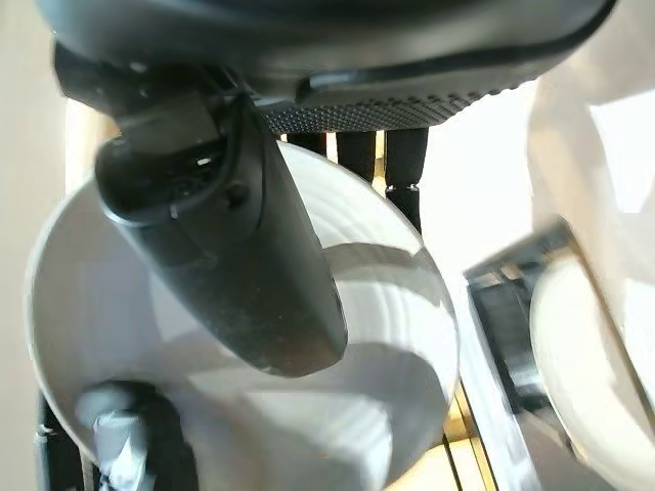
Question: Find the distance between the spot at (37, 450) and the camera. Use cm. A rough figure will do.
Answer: Roughly 15cm from the viewpoint.

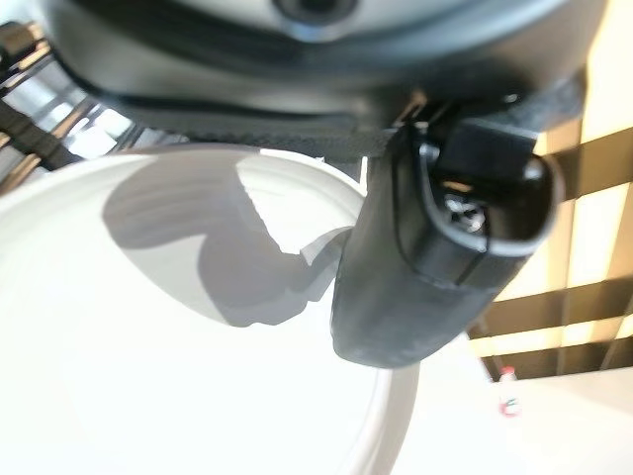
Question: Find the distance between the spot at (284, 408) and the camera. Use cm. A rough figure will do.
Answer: Roughly 13cm from the viewpoint.

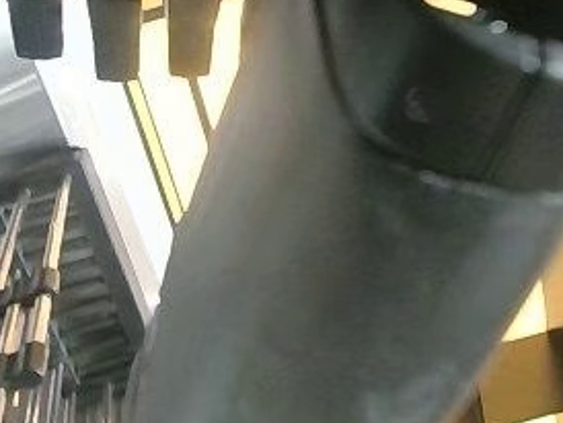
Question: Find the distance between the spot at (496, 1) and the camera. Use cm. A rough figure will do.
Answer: Roughly 7cm from the viewpoint.

